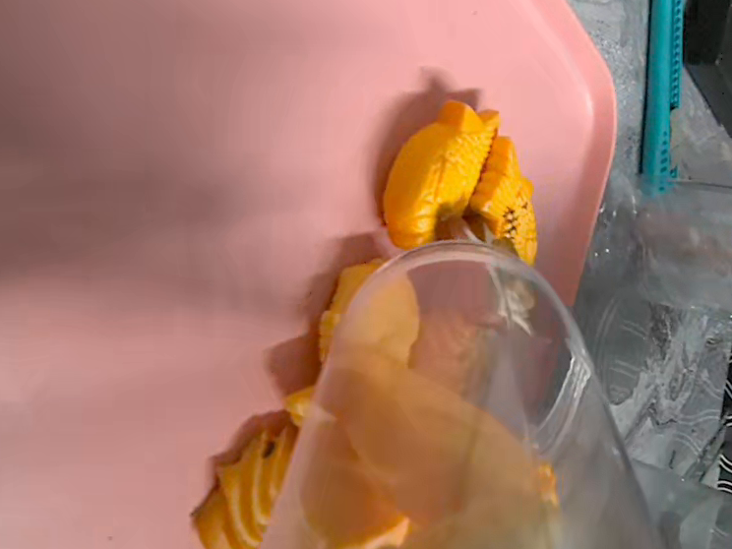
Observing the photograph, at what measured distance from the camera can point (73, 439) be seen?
15.1cm

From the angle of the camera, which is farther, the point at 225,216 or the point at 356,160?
the point at 356,160

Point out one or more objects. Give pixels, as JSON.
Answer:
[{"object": "clear jar", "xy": [468, 518]}]

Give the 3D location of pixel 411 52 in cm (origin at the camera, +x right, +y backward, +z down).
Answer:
(1.6, -20.7, -6.4)

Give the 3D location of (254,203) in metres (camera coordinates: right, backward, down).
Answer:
(-0.026, -0.174, -0.017)

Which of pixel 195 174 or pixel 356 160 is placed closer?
pixel 195 174

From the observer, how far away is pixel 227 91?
162mm

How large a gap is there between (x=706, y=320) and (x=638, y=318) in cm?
19.4

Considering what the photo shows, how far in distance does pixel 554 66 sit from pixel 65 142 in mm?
198

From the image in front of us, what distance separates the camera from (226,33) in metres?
0.160

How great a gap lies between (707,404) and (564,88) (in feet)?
1.539

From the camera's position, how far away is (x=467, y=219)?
0.734ft

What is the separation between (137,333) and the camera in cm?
15.7

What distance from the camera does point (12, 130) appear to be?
0.437 ft

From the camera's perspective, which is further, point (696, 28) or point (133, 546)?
point (696, 28)

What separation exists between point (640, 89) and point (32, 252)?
1.048ft

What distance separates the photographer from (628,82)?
13.30 inches

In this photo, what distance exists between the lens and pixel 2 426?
5.53 inches
